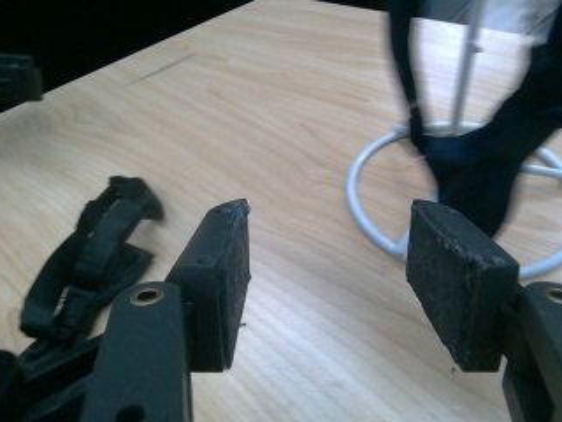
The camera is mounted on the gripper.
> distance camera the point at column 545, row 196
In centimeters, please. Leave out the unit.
21.4
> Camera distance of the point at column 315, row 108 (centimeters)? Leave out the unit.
31.8
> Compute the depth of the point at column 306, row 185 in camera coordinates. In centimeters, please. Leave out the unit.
25.1
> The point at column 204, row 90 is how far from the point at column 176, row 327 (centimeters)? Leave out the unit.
34.0
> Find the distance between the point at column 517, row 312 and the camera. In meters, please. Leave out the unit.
0.069
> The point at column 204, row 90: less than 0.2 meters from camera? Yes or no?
no
